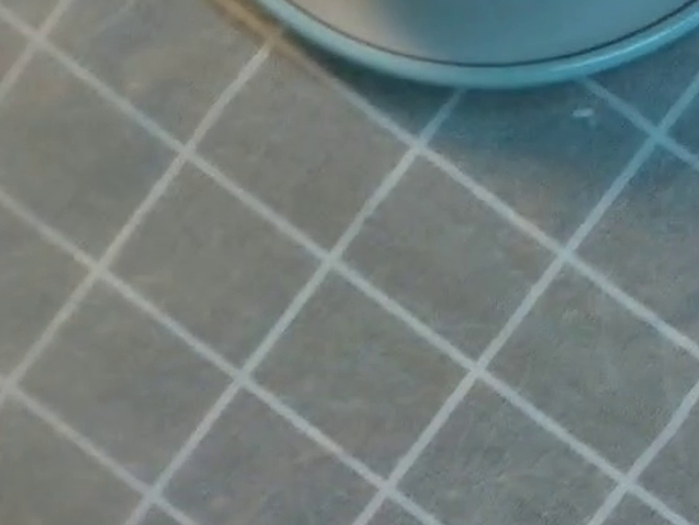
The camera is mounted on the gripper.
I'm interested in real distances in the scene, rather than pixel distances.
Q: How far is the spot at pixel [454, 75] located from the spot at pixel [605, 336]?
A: 78 mm
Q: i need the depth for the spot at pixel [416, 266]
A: 361 mm
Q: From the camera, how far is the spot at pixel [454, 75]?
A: 351 mm
